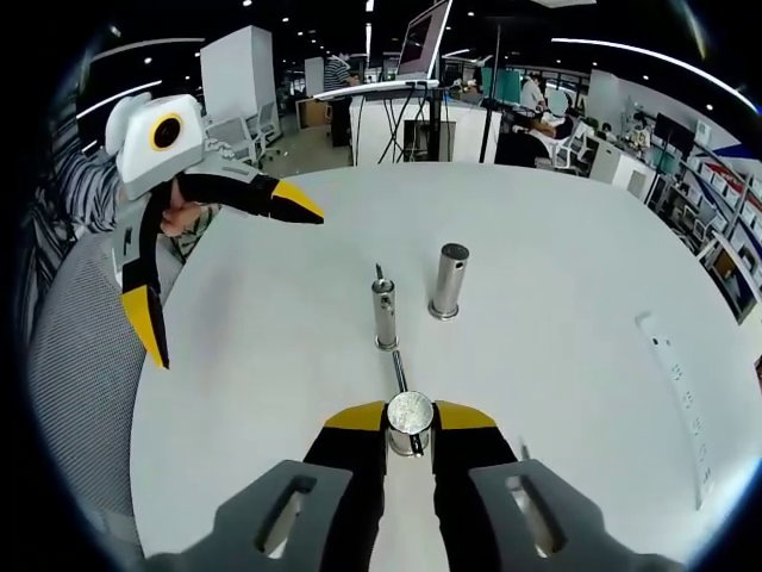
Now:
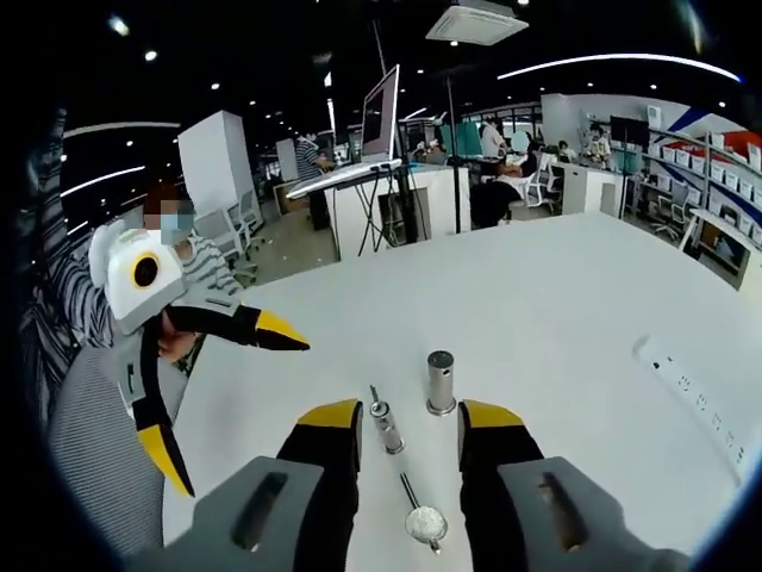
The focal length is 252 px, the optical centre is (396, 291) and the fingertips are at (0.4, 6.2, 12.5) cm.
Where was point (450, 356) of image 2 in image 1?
[466, 250]
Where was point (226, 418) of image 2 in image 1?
[218, 305]
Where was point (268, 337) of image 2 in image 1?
[282, 208]
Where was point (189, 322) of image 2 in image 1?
[201, 191]
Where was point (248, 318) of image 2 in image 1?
[265, 186]
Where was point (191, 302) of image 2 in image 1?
[206, 169]
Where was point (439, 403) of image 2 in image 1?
[442, 305]
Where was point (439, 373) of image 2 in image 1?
[451, 266]
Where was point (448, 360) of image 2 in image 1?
[463, 253]
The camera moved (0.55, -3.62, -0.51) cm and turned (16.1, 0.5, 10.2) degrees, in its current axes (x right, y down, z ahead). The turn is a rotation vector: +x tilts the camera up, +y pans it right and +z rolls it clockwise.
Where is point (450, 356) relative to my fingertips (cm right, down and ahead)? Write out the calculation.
Same point in image 1: (466, 250)
Lens distortion: too large to triangulate
Estimated depth ~ 18.0 cm
Right of the camera ~ 4.0 cm
Down from the camera ~ 4.9 cm
From the fingertips = (right, down, depth) - fingertips = (4.0, 4.9, 18.0) - (0.4, 6.2, 12.5) = (3.6, -1.3, 5.5) cm
Between the fingers? no
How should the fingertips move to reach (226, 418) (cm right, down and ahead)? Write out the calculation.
Same point in image 1: (218, 305)
Lens distortion: too large to triangulate
Estimated depth ~ 20.9 cm
Right of the camera ~ -19.2 cm
Down from the camera ~ 14.4 cm
From the fingertips = (right, down, depth) - fingertips = (-19.2, 14.4, 20.9) - (0.4, 6.2, 12.5) = (-19.6, 8.2, 8.4) cm
Between the fingers? no
